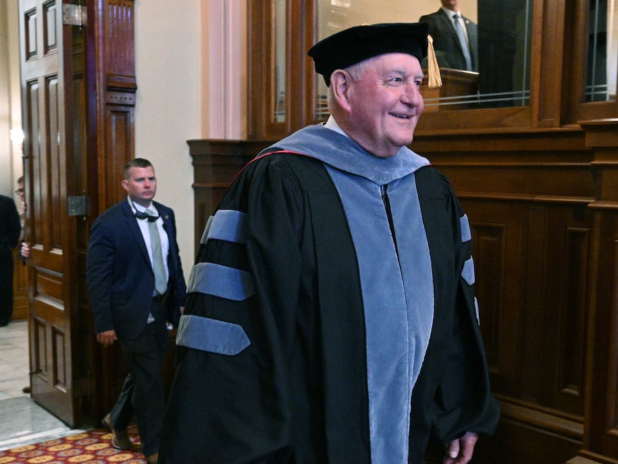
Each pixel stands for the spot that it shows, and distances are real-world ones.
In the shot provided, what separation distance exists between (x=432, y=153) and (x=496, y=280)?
76cm

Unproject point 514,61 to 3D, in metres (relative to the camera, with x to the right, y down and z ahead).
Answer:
(1.02, -0.85, 3.82)

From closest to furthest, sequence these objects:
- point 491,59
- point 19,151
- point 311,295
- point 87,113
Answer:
point 311,295 → point 491,59 → point 87,113 → point 19,151

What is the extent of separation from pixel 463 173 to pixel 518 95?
1.57 feet

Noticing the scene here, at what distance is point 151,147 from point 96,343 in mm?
1283

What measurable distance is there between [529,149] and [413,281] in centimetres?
199

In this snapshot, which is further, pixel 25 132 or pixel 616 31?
pixel 25 132

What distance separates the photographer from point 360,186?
74.5 inches

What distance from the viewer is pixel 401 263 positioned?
189 centimetres

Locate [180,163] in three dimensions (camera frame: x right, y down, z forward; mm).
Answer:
(-849, -454, 5234)

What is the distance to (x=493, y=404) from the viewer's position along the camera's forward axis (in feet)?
7.08

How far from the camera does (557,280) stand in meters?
3.60

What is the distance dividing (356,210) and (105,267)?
252 cm

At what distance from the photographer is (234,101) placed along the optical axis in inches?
210

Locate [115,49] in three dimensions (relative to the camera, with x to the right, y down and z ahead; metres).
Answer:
(-1.16, -1.10, 4.79)

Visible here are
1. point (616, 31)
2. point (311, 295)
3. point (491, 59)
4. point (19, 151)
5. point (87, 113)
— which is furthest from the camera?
point (19, 151)

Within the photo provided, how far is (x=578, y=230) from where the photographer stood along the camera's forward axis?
3.48m

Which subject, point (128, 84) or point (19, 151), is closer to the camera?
point (128, 84)

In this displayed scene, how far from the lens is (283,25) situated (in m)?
5.17

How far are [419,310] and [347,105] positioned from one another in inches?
20.8

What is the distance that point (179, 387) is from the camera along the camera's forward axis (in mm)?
1729

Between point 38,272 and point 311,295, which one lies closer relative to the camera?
point 311,295

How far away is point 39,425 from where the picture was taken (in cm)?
496
